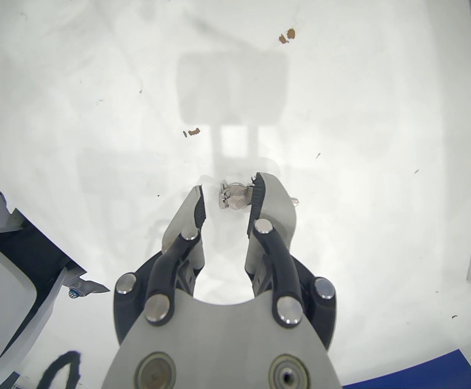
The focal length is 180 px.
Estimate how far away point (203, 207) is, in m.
0.112
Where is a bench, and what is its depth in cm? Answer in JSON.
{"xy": [331, 111], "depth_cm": 11.2}
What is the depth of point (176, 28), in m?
0.100
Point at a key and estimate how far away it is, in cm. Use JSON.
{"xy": [237, 198], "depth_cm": 14.0}
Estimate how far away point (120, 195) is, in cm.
15.3
